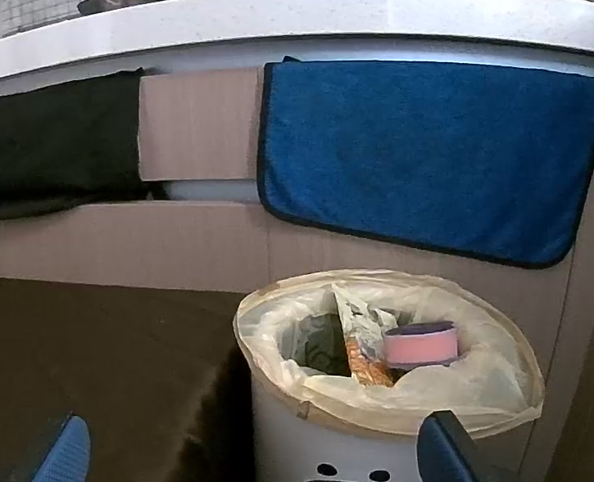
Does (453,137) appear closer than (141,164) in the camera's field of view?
Yes

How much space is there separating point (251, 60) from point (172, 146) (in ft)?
0.453

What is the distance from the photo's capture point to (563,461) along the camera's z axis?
579mm

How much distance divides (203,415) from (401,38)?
0.417 m

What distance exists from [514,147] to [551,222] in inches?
3.71

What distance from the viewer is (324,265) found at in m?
0.593

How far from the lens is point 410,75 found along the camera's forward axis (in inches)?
19.73

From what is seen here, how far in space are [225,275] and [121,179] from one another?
17.6 centimetres

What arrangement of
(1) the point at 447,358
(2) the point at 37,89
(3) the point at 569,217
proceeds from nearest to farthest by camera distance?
(1) the point at 447,358 → (3) the point at 569,217 → (2) the point at 37,89

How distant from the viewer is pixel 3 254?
0.681m

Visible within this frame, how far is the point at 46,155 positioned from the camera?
0.590 meters

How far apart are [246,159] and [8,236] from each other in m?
0.393

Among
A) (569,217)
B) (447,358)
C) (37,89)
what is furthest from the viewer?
(37,89)

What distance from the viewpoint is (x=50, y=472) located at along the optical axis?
83 mm

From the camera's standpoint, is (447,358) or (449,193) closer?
(447,358)

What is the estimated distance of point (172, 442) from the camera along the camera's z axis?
0.358 meters

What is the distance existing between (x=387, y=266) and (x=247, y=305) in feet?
0.582

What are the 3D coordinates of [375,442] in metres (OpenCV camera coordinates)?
(0.064, 0.157, 0.373)

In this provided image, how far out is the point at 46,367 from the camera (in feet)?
1.478

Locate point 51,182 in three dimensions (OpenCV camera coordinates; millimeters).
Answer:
(-317, -81, 599)

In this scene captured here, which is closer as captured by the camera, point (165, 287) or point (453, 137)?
point (453, 137)

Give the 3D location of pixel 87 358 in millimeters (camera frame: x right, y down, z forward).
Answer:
(-212, 117, 470)

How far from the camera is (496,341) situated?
442 millimetres
